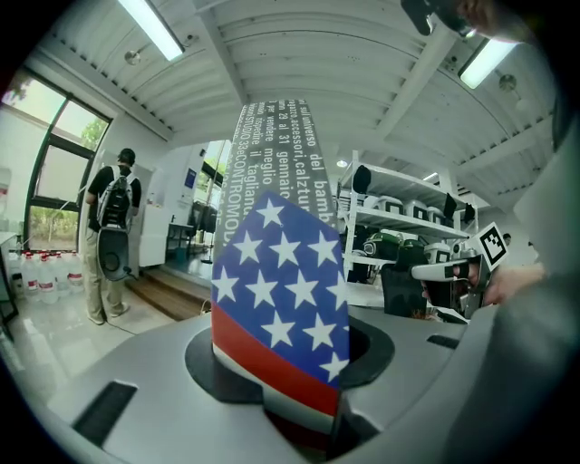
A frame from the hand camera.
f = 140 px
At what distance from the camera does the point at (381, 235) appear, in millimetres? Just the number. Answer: 1150
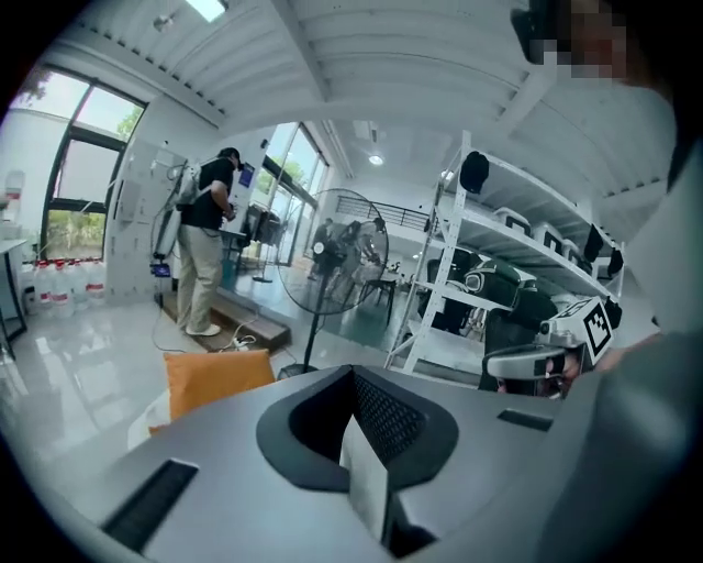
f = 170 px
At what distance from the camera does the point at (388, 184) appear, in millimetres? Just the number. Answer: 6428
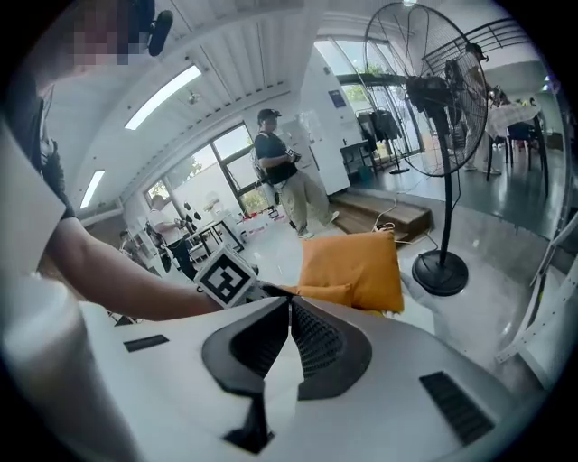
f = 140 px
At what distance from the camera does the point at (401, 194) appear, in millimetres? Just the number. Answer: 1263
